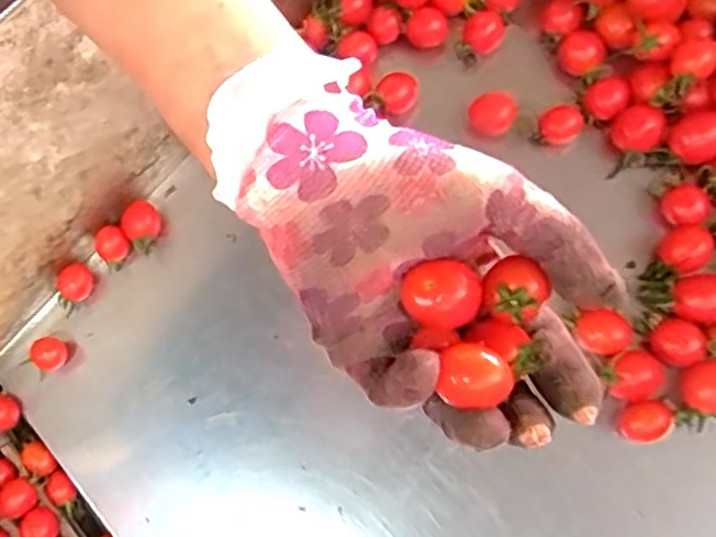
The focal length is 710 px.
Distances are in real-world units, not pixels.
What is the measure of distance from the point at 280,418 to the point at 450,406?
23.9cm

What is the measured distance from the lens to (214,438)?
1.600 ft

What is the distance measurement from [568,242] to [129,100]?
29.3 centimetres

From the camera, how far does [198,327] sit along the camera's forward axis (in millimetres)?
515

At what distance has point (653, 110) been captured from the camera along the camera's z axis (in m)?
0.486

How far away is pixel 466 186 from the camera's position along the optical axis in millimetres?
265

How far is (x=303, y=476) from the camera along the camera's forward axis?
0.478m

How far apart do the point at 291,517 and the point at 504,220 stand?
0.288m

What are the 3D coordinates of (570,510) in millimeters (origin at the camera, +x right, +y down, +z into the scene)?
(124, 148, 460)

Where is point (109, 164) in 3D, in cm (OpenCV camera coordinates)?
(-17.4, -7.3, 47.1)

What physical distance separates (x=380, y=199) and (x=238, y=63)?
0.257 feet

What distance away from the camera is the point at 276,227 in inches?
10.59

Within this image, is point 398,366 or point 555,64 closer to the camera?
point 398,366

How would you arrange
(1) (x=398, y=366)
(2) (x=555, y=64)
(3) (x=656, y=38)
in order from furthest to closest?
(2) (x=555, y=64)
(3) (x=656, y=38)
(1) (x=398, y=366)

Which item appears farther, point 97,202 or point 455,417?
point 97,202

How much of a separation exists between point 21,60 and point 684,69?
0.386 metres

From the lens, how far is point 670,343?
0.455 metres

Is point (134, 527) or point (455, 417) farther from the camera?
point (134, 527)

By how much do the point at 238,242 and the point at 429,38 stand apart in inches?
7.67

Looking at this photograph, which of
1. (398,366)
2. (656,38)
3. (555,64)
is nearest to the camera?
(398,366)

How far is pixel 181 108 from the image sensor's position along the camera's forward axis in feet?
0.917

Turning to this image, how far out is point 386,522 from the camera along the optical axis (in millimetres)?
466

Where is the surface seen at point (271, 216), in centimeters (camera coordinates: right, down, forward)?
(-3.4, -1.9, 26.9)
